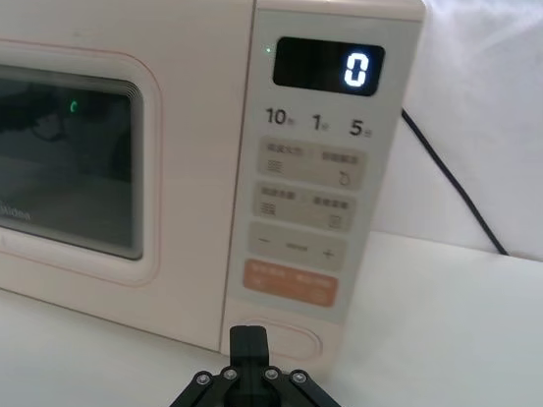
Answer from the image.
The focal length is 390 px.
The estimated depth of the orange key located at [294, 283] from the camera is 26 centimetres.
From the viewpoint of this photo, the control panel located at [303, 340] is 28 centimetres away.
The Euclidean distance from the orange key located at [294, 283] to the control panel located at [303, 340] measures 5 centimetres.
